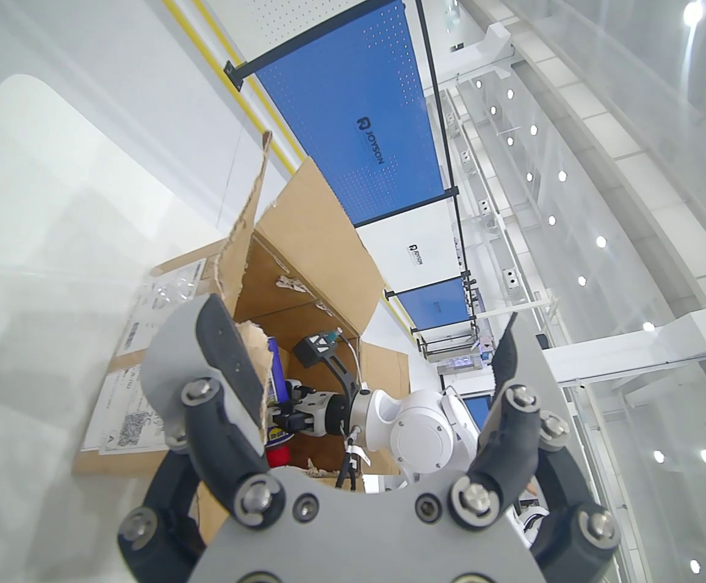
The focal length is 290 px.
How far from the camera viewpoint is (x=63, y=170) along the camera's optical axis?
0.313 meters

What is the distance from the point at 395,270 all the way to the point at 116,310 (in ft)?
10.818

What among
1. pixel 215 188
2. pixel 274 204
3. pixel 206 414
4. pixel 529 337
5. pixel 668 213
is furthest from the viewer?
pixel 668 213

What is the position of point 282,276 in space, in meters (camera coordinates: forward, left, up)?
(0.395, 0.093, 0.020)

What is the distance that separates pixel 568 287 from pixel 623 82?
3710 millimetres

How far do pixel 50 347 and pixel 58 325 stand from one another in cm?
2.3

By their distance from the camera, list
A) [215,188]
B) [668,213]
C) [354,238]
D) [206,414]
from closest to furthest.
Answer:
1. [206,414]
2. [354,238]
3. [215,188]
4. [668,213]

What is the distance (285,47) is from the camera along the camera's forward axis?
1.672m

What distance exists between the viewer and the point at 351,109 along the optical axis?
196.4 centimetres

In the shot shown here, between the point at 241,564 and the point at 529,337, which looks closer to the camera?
the point at 241,564

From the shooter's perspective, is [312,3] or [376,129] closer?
[312,3]

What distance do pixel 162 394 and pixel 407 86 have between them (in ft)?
7.237

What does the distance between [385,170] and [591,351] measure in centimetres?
494.8

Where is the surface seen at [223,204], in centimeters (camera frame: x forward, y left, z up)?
(147.7, 64.3, 43.0)

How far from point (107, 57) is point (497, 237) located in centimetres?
674.2

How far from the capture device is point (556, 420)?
7.5 centimetres

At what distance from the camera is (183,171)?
1298 millimetres

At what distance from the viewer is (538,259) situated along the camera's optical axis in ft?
20.118

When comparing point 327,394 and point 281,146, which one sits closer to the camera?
point 327,394

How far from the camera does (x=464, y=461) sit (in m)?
0.327

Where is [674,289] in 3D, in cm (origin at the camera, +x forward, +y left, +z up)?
(401.1, -506.7, 5.4)

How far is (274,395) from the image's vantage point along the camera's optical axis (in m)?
0.430

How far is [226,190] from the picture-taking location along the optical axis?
153.5cm
